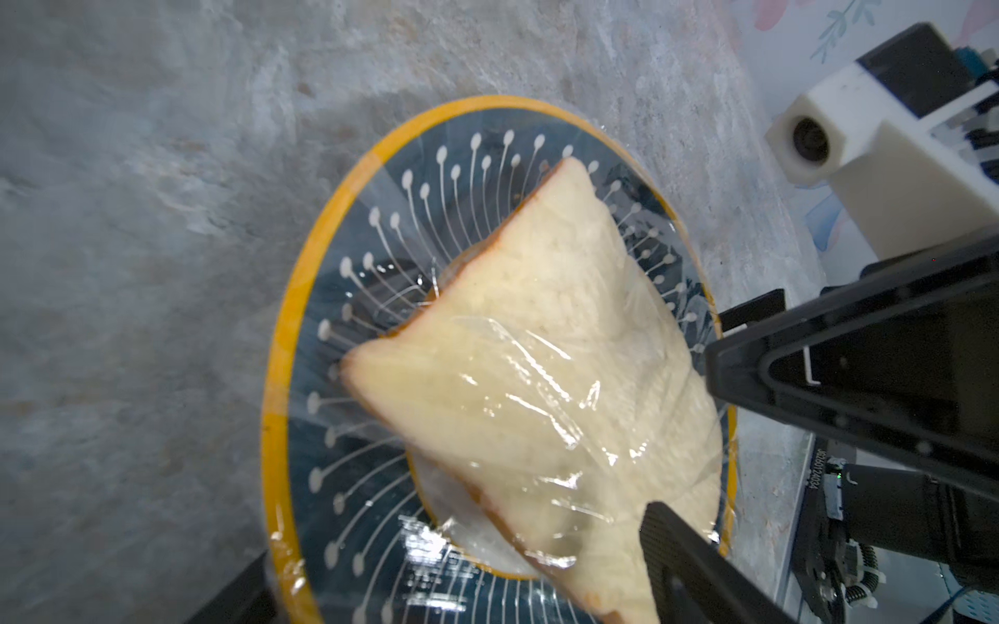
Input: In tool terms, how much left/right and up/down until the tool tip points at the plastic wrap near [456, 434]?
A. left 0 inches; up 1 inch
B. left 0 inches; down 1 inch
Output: A
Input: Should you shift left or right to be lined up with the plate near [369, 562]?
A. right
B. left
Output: B
